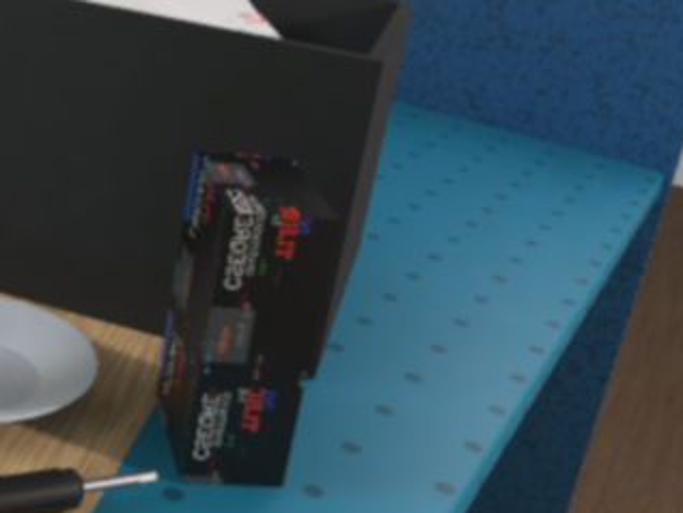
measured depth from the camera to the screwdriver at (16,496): 53.9 centimeters
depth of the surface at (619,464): 268.0 centimeters
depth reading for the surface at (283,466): 62.9 centimeters
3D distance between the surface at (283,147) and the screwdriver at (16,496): 28.0 centimeters
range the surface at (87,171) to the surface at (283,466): 24.1 centimeters
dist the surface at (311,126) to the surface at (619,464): 214.7 centimeters
